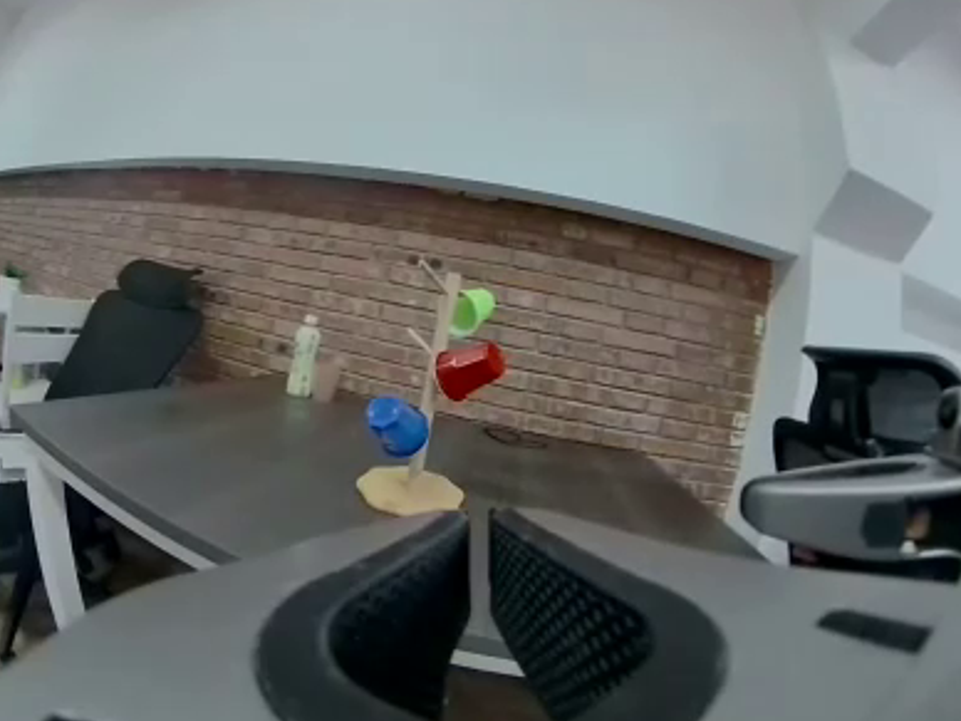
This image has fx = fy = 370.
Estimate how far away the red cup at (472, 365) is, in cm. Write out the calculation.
True span ~ 9.0 cm
Endpoints: (439, 382), (499, 352)
Apparent span = sqrt((499 - 439)**2 + (382 - 352)**2) = 67 px
Distance = focal length * true span / apparent span = 370 * 9.0 / 67 = 49.7 cm
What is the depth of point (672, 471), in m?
1.027
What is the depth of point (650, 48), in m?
0.968
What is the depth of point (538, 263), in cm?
110.4
